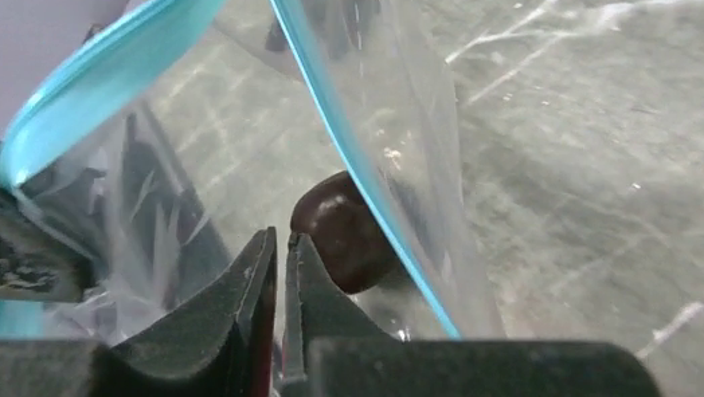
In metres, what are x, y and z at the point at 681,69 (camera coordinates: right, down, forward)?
(0.140, -0.055, 0.256)

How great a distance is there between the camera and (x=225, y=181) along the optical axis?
17.04 inches

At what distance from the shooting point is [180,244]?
17.57 inches

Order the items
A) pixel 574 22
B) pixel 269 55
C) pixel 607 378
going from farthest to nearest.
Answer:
pixel 269 55
pixel 574 22
pixel 607 378

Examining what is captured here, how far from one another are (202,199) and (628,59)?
1.004 ft

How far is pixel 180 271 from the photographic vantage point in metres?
0.440

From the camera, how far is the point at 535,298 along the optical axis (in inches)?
11.00

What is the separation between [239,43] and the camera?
449mm

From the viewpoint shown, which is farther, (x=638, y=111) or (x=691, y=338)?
(x=638, y=111)

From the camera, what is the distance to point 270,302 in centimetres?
9.6

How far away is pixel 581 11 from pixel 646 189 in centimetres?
9.3

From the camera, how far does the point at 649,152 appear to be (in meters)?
0.259

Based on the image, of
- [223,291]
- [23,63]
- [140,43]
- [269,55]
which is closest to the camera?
[223,291]

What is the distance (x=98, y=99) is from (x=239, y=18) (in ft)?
1.170

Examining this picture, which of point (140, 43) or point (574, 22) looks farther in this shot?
point (574, 22)

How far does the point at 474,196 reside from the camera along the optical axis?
305 mm

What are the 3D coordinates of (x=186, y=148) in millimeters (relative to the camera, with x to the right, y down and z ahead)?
(-138, -42, 472)

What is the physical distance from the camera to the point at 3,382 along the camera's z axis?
0.031 meters

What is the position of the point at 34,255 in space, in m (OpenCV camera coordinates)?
(-0.071, 0.013, 0.125)

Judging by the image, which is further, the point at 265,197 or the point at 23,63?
the point at 23,63

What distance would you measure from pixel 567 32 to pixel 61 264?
0.834 ft

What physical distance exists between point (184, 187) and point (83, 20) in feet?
0.906

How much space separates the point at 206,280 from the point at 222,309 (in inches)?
13.68
